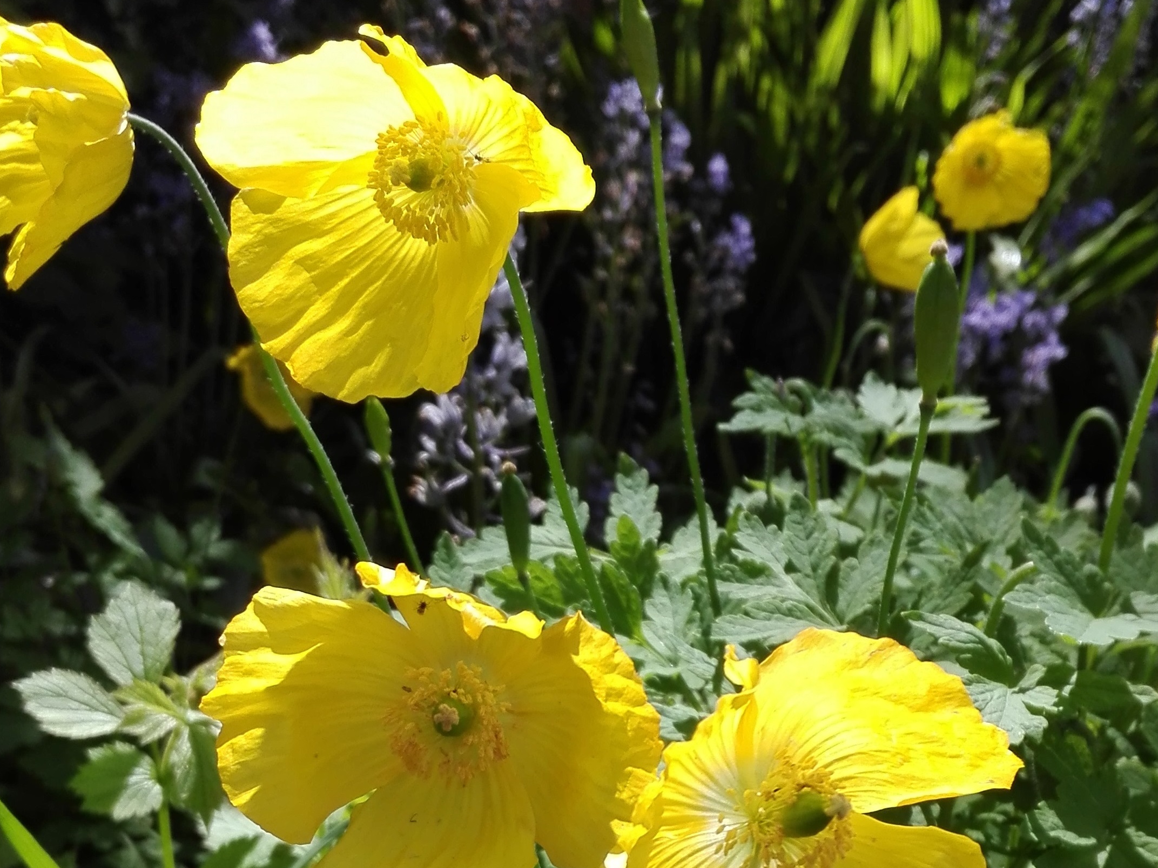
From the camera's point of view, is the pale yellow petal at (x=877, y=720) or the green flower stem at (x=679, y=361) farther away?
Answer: The farther one is the green flower stem.
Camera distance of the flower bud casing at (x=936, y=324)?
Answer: It's about 11.7 inches away.
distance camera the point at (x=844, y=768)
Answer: It's 10.2 inches away.
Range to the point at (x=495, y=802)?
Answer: Roughly 10.8 inches.
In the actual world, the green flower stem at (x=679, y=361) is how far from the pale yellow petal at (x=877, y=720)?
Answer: Close to 3.8 inches.
